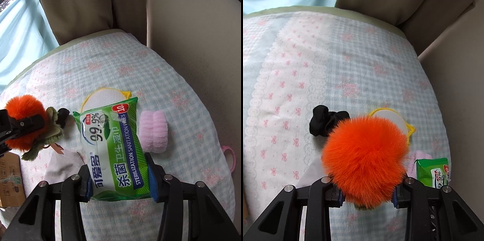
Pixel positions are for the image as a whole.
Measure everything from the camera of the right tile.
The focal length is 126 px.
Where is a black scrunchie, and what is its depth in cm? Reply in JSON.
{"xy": [325, 122], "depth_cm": 20.2}
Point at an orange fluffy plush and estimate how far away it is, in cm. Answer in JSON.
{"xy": [365, 158], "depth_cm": 7.2}
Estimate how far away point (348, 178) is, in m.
0.069
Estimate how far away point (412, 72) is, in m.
0.389
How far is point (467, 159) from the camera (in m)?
0.395
